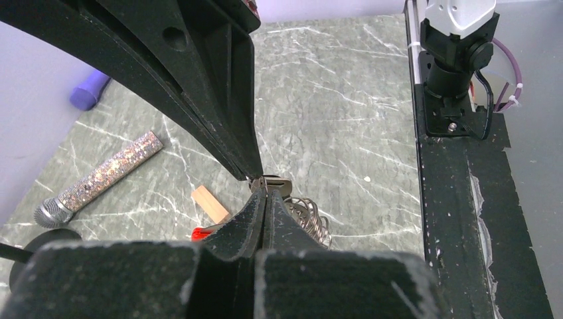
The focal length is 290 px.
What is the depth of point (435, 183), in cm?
40.8
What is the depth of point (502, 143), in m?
0.418
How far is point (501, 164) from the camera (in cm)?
40.1
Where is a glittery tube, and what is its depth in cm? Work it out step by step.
Pixel: (123, 162)
Opposite edges: (103, 163), (117, 181)
Size in the image = sqrt((117 - 103)**2 + (181 - 163)**2) = 23 px
Physical size ~ 3.9 cm
Distance from the camera = focal length * physical size / size in the image = 290 * 3.9 / 23 = 49.2 cm
